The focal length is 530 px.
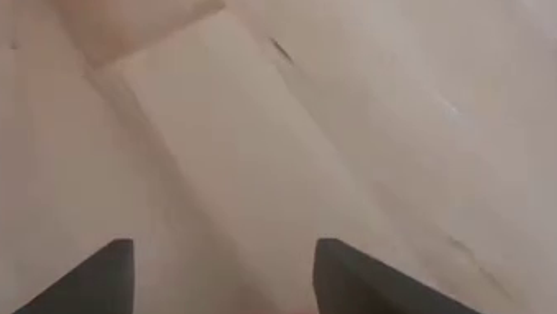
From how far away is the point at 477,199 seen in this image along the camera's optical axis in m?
0.170

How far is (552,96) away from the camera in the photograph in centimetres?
19.6

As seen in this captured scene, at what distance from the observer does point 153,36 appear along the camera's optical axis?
155 millimetres

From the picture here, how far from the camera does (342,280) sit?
0.309 ft

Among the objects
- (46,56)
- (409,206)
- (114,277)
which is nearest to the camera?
(114,277)

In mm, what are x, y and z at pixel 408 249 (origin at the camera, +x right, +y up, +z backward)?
(35, -26, -157)

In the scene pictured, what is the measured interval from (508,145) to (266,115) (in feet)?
0.258

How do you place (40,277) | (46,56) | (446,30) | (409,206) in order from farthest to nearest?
(446,30) → (409,206) → (46,56) → (40,277)

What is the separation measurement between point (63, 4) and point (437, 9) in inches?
4.91

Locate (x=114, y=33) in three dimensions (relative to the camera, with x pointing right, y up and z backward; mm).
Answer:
(-48, 36, -151)

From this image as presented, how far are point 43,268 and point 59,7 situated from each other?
0.251ft

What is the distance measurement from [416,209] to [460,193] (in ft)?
0.054

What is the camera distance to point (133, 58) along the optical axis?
0.492 feet

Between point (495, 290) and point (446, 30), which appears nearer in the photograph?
point (495, 290)

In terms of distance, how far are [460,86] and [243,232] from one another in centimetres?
9.0

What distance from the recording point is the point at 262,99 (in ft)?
0.521

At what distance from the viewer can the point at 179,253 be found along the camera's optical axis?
0.134 metres

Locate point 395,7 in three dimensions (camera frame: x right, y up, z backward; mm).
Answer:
(38, 50, -189)

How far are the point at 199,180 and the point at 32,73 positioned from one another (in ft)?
0.181

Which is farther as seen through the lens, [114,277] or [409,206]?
[409,206]

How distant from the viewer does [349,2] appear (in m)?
0.183

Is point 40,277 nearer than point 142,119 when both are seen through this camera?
Yes

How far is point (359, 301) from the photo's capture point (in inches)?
3.49
